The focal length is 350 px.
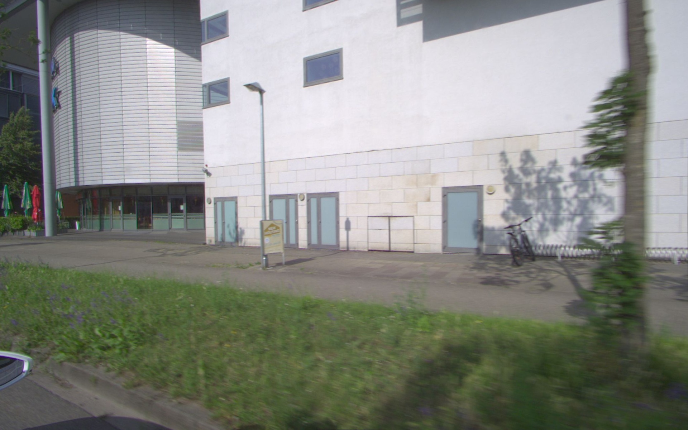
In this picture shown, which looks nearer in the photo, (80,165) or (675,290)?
(675,290)

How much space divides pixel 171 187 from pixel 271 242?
20424 millimetres

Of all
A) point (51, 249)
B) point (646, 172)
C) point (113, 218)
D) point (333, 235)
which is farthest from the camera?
point (113, 218)

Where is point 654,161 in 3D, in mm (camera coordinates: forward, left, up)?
(2560, -2254, 418)

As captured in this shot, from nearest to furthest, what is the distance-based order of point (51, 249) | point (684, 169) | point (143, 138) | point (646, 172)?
point (646, 172)
point (684, 169)
point (51, 249)
point (143, 138)

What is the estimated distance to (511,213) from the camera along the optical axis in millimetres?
10800

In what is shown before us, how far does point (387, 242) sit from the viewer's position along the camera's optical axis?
41.4 feet

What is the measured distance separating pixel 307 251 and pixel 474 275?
730 cm

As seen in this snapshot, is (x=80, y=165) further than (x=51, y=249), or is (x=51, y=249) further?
(x=80, y=165)

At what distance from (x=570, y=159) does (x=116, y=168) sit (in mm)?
26859

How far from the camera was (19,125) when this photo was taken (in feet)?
148

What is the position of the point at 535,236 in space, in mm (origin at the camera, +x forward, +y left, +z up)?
(10526, -5715, -431)

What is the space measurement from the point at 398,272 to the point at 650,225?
6169 mm

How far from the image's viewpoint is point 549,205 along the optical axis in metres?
10.3

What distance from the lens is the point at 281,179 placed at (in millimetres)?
14881

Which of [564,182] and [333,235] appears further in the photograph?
[333,235]

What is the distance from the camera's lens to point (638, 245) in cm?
258

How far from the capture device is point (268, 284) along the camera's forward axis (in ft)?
24.1

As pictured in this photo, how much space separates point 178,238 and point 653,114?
20.5 meters

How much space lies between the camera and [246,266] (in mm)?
9825

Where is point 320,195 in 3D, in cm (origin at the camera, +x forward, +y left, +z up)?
(1399, 95, 101)

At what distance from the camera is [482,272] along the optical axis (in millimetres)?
8276

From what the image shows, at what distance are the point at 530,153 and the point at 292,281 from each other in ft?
26.2
